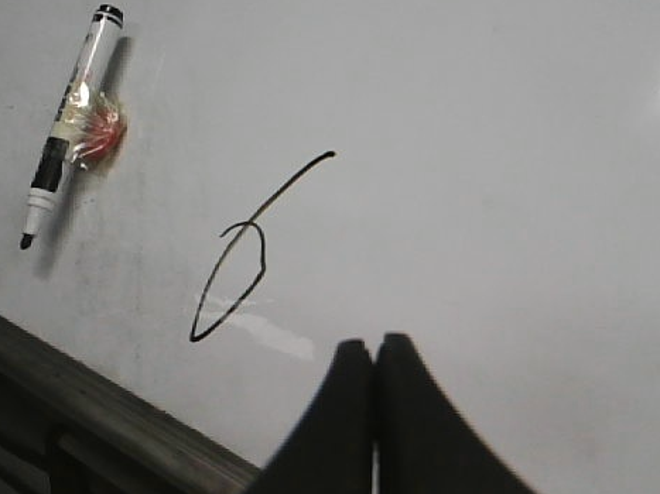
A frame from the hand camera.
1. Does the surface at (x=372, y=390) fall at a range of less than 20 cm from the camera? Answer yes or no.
Yes.
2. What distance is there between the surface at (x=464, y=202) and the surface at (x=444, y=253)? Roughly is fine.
~2 cm.
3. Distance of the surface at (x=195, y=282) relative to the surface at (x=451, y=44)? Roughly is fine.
~16 cm.
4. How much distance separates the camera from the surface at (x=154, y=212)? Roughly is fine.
~36 cm.
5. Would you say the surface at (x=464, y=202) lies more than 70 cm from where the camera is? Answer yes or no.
No.
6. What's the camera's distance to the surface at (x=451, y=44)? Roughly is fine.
~30 cm.
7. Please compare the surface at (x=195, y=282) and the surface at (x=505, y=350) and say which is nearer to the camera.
The surface at (x=505, y=350).
